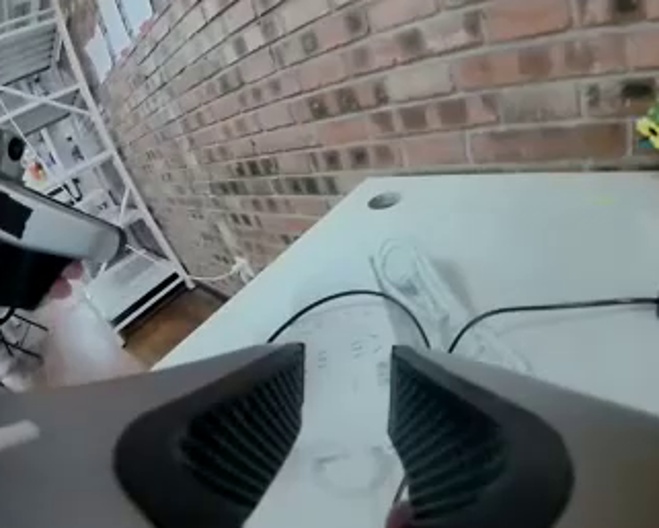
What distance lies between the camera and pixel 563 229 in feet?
0.969

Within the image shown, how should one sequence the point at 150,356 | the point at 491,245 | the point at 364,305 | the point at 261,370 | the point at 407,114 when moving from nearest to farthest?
the point at 261,370, the point at 364,305, the point at 491,245, the point at 407,114, the point at 150,356

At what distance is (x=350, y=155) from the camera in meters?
0.601

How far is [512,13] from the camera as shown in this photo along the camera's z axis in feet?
0.905

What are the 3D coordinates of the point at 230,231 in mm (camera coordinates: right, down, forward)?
(-382, -119, 1176)

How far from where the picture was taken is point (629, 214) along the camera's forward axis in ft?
0.858

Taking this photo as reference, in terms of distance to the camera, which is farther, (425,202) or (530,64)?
(425,202)

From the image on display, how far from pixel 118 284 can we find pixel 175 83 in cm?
174.0

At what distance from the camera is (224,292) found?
5.597ft

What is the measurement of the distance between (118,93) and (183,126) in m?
0.612

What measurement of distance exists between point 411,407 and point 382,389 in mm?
115

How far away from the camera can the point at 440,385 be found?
8.7 centimetres

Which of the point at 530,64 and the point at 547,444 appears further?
the point at 530,64

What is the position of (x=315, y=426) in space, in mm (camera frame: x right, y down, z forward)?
(-11, 120, 226)

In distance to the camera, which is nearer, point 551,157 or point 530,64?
point 530,64

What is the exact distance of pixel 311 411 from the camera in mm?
230

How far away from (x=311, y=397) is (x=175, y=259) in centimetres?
195.3

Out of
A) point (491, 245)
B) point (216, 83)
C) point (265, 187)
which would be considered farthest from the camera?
point (265, 187)

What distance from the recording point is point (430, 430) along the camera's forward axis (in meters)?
0.095

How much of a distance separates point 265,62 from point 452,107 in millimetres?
415

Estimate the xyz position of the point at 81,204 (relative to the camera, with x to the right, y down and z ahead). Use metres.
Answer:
(-2.134, -0.407, 2.250)

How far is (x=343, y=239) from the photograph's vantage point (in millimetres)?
447
